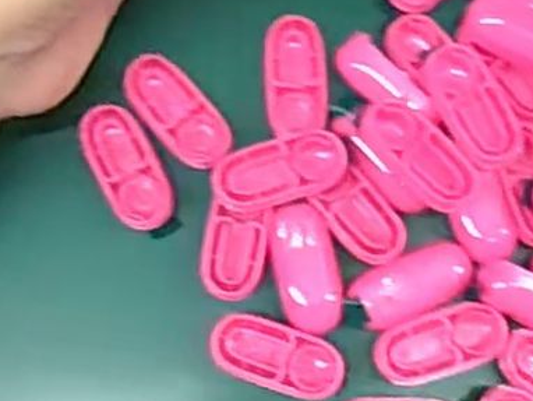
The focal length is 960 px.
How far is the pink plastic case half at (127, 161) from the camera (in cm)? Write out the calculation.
Edges: (95, 107), (159, 231)
Actual span ≈ 3.6 cm
Apparent span = sqrt((159 - 95)^2 + (231 - 107)^2) = 140 px
Depth = focal length * actual span / apparent span = 960 * 3.6 / 140 = 24.7 cm
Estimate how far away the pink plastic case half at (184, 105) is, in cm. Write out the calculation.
Edges: (131, 61), (220, 162)
Actual span ≈ 3.5 cm
Apparent span = sqrt((220 - 131)^2 + (162 - 61)^2) = 135 px
Depth = focal length * actual span / apparent span = 960 * 3.5 / 135 = 24.9 cm
